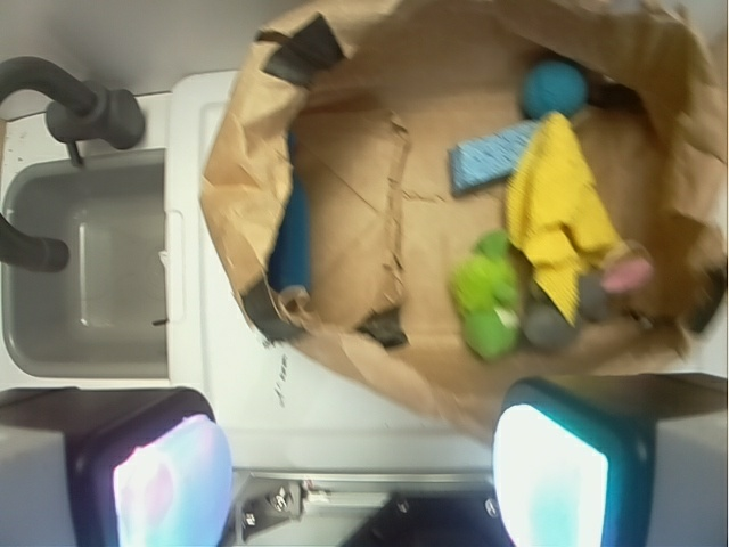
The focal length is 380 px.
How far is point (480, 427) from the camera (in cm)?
14.4
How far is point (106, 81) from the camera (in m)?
0.277
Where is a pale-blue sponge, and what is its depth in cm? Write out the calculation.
Pixel: (484, 160)
Endpoints: (487, 136), (502, 178)
Apparent size = sqrt((502 - 487)**2 + (178 - 136)**2) = 45 px
Actual size ~ 2.8 cm
Depth = focal length * actual size / apparent size = 380 * 2.8 / 45 = 23.6 cm
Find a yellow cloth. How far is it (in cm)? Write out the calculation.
Pixel: (558, 221)
Endpoints: (512, 240), (601, 202)
Apparent size = sqrt((601 - 512)**2 + (240 - 202)**2) = 97 px
Actual size ~ 5.5 cm
Depth = focal length * actual size / apparent size = 380 * 5.5 / 97 = 21.5 cm
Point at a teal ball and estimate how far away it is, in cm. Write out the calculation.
Pixel: (555, 88)
Endpoints: (523, 90), (587, 90)
Apparent size = 587 - 523 = 64 px
Actual size ~ 4.0 cm
Depth = focal length * actual size / apparent size = 380 * 4.0 / 64 = 23.8 cm
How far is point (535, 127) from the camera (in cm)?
23.3
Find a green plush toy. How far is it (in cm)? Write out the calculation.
Pixel: (484, 291)
Endpoints: (456, 303), (517, 289)
Apparent size = sqrt((517 - 456)**2 + (303 - 289)**2) = 63 px
Actual size ~ 3.6 cm
Depth = focal length * actual size / apparent size = 380 * 3.6 / 63 = 21.7 cm
